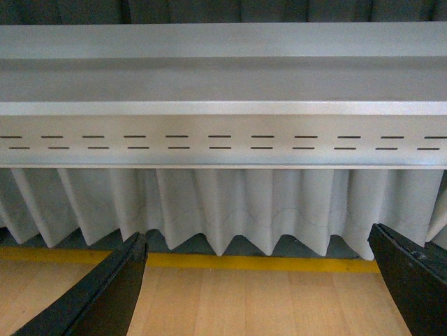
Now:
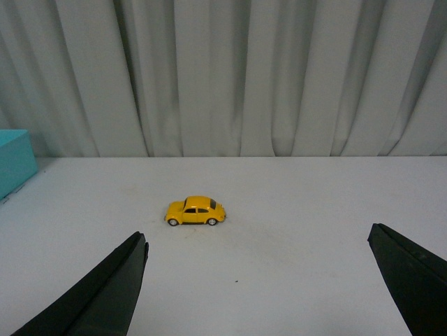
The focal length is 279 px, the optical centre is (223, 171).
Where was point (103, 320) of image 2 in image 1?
on the gripper
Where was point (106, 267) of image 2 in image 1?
on the gripper
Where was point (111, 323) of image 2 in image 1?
on the gripper
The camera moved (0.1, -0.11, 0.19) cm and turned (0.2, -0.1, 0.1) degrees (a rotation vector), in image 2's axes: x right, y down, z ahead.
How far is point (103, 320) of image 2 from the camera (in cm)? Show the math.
Same point in image 1: it moves with the camera, so can't triangulate
Depth by eye ≈ 7.2 cm
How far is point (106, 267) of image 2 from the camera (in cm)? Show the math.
Same point in image 1: it moves with the camera, so can't triangulate
Depth by eye ≈ 7.9 cm
